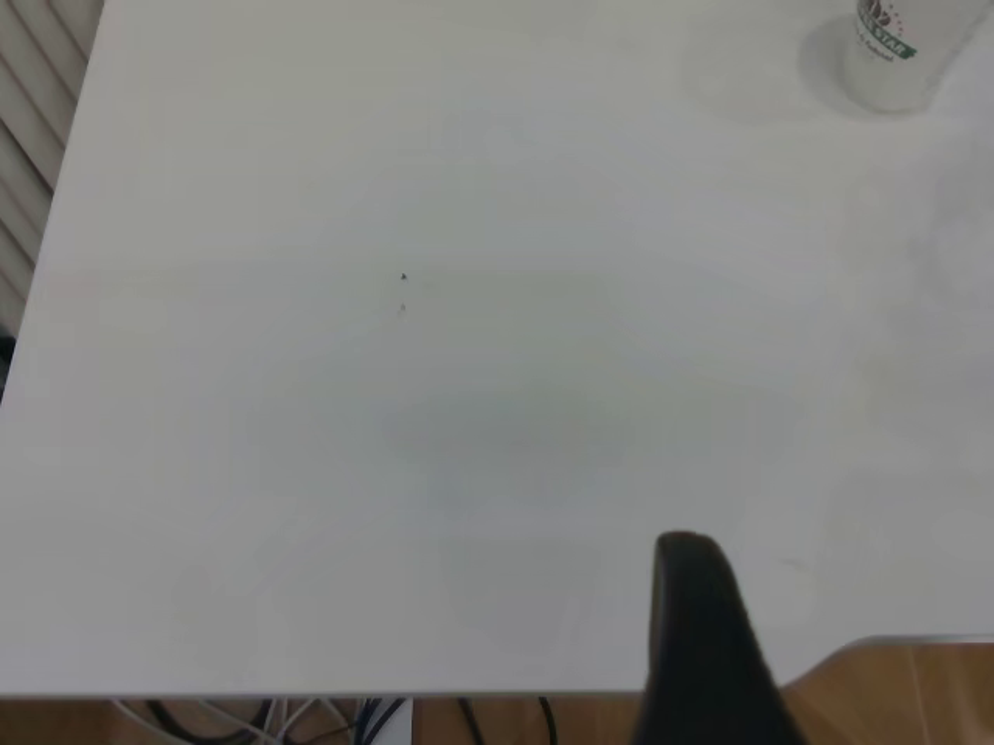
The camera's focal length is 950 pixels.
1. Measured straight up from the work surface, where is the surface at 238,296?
0 mm
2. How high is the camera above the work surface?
487 mm
